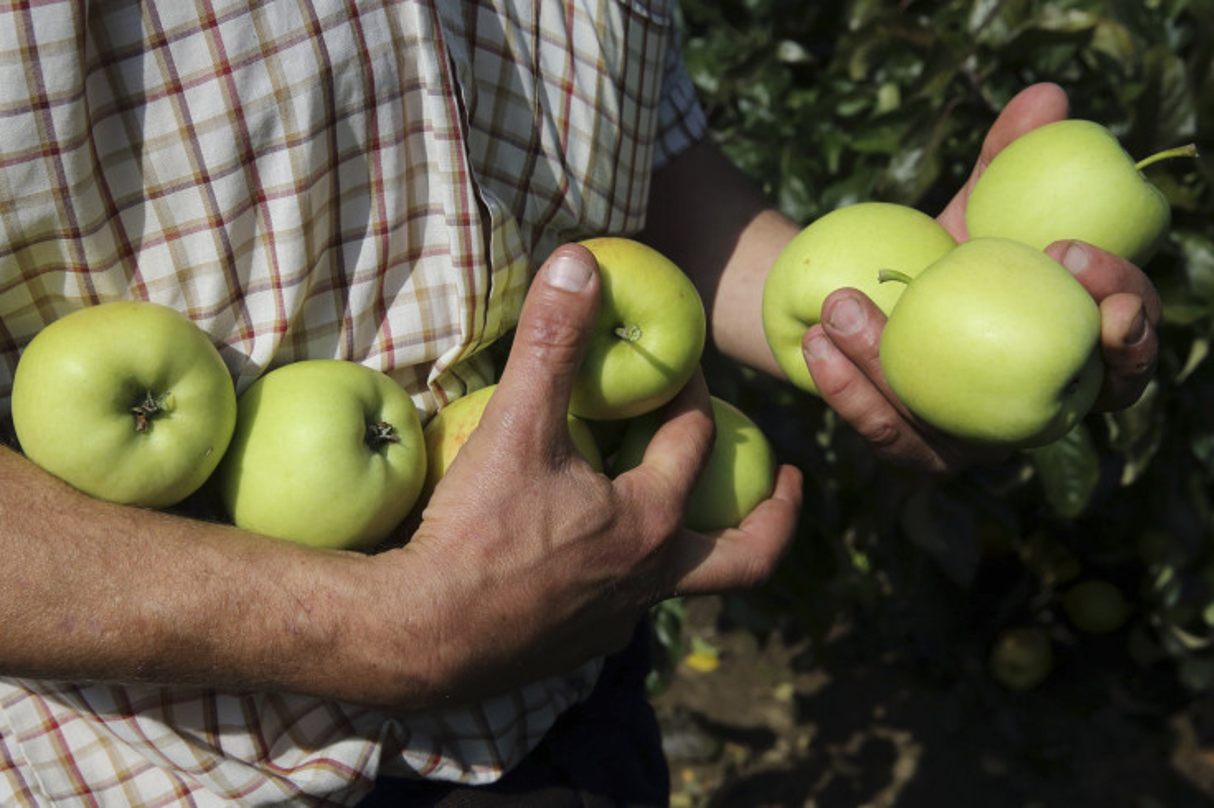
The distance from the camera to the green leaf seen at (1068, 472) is 86.7 centimeters.
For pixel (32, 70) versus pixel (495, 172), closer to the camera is pixel (32, 70).
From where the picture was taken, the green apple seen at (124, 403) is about 55.6 centimeters away.
